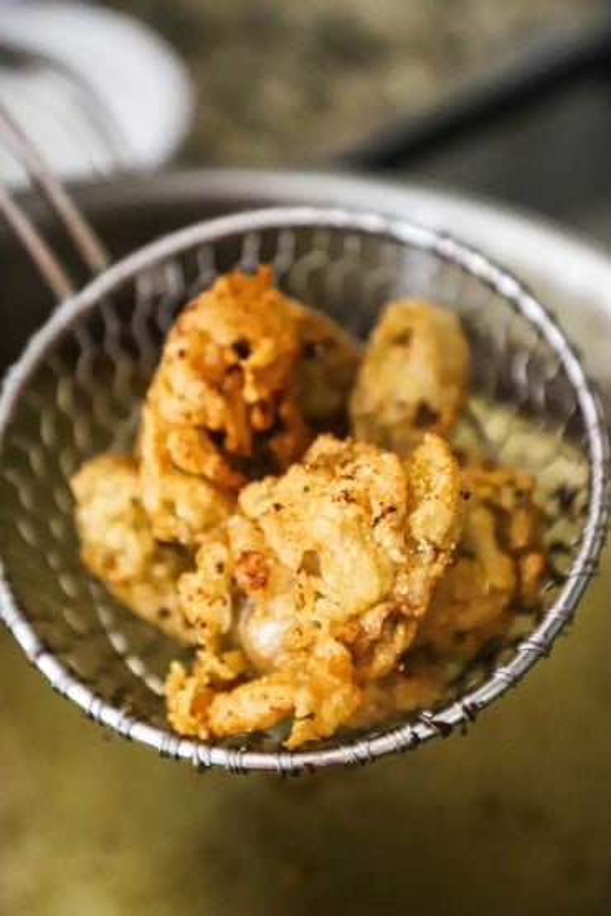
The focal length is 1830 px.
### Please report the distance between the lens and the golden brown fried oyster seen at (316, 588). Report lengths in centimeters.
34.5

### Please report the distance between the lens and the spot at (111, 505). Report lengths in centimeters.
38.8

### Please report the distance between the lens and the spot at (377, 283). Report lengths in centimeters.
46.9

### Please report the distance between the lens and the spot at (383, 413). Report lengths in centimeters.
40.0

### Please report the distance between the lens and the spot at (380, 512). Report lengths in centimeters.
34.2

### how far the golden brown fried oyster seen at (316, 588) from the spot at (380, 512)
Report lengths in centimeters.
1.9

